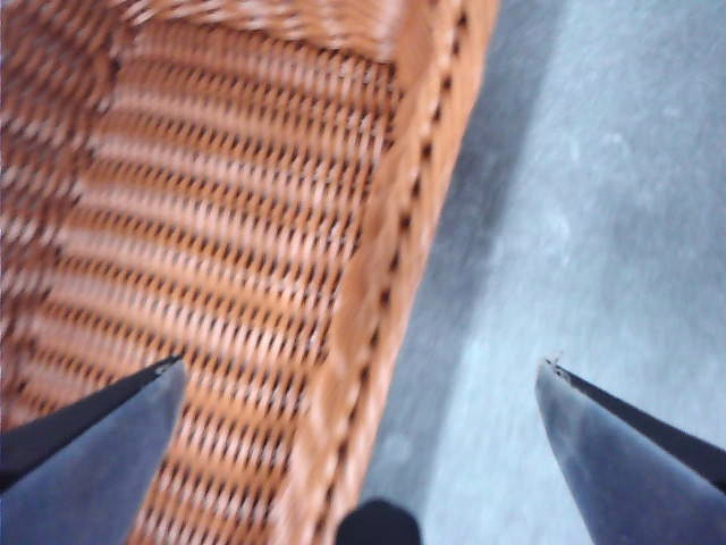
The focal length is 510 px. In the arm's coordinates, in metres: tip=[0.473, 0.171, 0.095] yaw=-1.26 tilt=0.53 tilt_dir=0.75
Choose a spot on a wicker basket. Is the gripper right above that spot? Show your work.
Wicker basket: at (228, 167)
Where the gripper would land: (373, 369)
Gap right in the image ≈ -0.070 m
Gap up in the image ≈ 0.073 m
Image right, in the arm's axes = (cos(yaw), sin(yaw)) = (cos(-1.26), sin(-1.26)) = (0.306, -0.952)
Image up, in the arm's axes = (-sin(yaw), cos(yaw)) = (0.952, 0.306)
Move = gap right × image right + gap up × image up = -0.070 × (0.306, -0.952) + 0.073 × (0.952, 0.306) = (0.048, 0.089) m
New position = tip + move = (0.473, 0.171) + (0.048, 0.089) = (0.521, 0.260) m
Length of the move = √(0.048² + 0.089²) = 0.101 m
Lined up (within 0.02 m)? 0.101 ≥ 0.02, so no
